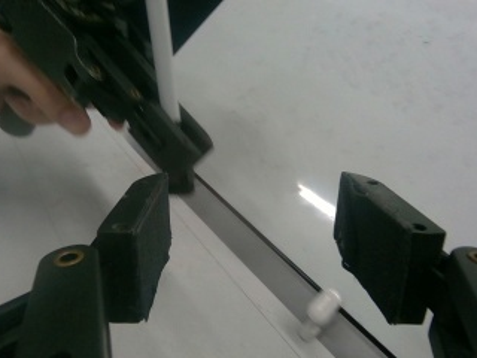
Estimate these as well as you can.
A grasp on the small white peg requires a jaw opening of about 0.6 inches.
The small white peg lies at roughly 7.6 inches from the camera.
